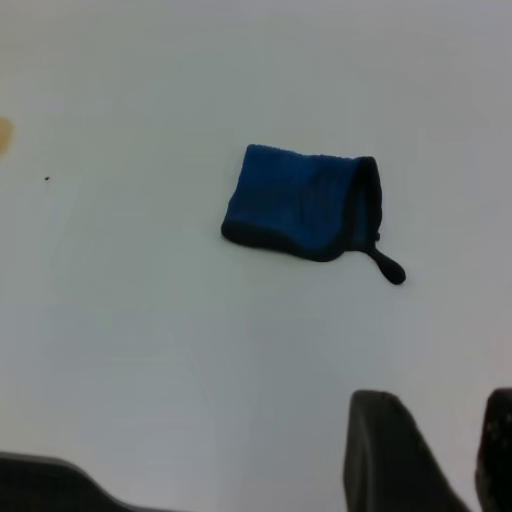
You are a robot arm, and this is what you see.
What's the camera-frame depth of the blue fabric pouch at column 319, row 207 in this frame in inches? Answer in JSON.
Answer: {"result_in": 22.5}
